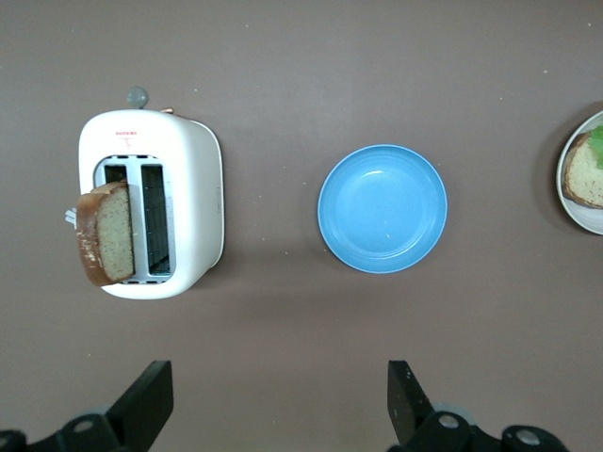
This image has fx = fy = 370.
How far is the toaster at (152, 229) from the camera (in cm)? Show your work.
Real span ≈ 21.6 cm
Edge pixels: (148, 110), (155, 298)
Span in the image = sqrt((155 - 148)^2 + (298 - 110)^2) = 188 px
Distance = focal length * real span / span in the image = 370 * 21.6 / 188 = 42.5 cm
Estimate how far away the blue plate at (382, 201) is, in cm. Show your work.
Real span ≈ 19.8 cm
Edge pixels: (317, 208), (447, 208)
Span in the image = 447 - 317 = 130 px
Distance = focal length * real span / span in the image = 370 * 19.8 / 130 = 56.4 cm
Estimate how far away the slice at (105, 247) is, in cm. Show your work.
Real span ≈ 10.2 cm
Edge pixels: (100, 186), (108, 284)
Span in the image = sqrt((108 - 100)^2 + (284 - 186)^2) = 98 px
Distance = focal length * real span / span in the image = 370 * 10.2 / 98 = 38.5 cm
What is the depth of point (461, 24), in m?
0.54
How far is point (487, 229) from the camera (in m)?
0.59
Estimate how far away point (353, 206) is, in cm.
57.2
